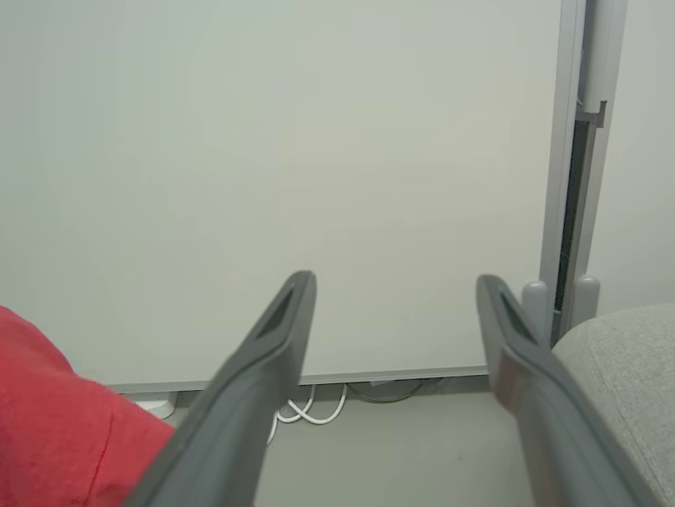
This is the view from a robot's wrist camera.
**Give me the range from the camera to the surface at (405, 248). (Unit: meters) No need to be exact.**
around 0.60 meters

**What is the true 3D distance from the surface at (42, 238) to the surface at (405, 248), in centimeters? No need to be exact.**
around 55 centimeters

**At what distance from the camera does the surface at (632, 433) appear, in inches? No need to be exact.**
around 9 inches

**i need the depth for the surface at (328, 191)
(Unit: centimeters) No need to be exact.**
around 58 centimeters

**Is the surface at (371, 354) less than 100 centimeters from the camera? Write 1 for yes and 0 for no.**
1

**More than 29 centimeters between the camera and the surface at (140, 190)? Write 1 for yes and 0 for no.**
1

